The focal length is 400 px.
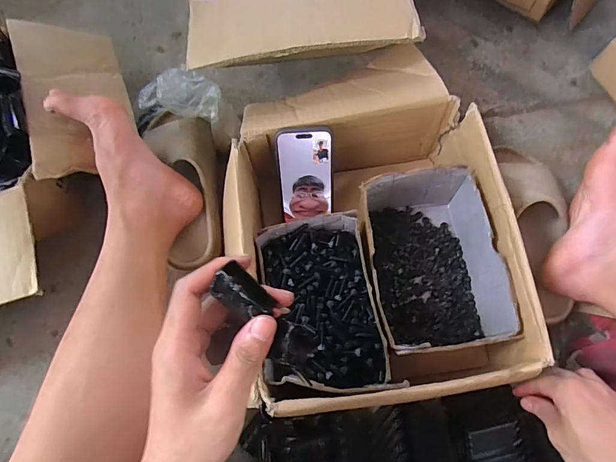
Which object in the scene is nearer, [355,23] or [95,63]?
[355,23]

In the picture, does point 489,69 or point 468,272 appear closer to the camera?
point 468,272

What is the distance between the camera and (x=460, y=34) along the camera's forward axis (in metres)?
0.695

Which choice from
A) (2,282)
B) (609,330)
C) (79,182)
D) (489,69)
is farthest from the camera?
(489,69)

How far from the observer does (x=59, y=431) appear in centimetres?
34.0

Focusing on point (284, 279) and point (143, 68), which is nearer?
point (284, 279)

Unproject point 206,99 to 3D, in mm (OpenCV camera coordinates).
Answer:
(-147, -191, 574)

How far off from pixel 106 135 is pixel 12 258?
0.172m

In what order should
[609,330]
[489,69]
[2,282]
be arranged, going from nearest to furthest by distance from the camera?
[2,282] < [609,330] < [489,69]

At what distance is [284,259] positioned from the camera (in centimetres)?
47.1

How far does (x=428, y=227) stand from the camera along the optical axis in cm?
56.1

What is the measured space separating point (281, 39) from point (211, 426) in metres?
0.441

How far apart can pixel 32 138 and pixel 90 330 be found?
0.259 meters

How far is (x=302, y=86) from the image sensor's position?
671 millimetres

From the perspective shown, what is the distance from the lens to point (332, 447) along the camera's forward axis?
1.496 feet

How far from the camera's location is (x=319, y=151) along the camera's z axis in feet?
1.611

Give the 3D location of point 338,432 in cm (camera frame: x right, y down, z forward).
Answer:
(3.5, 23.5, 46.2)

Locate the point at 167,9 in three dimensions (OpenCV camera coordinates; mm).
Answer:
(-261, -410, 735)

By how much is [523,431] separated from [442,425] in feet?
0.286

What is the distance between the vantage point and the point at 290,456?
1.505ft

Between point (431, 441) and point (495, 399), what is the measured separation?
0.090 metres

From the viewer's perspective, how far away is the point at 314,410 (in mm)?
388

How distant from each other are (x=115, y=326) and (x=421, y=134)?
44.4 cm
